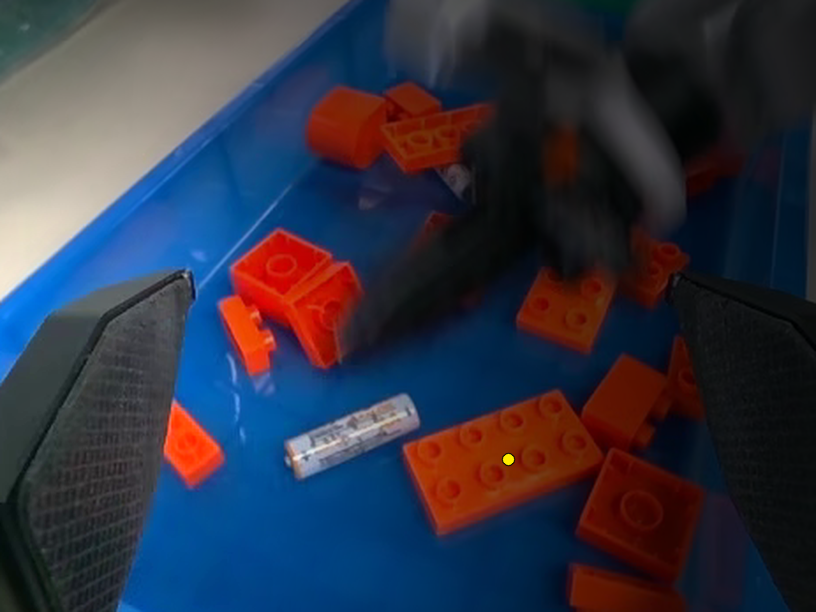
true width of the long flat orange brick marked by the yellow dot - 1.2 in
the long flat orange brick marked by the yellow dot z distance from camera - 8.8 in
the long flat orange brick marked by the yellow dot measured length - 2.2 in
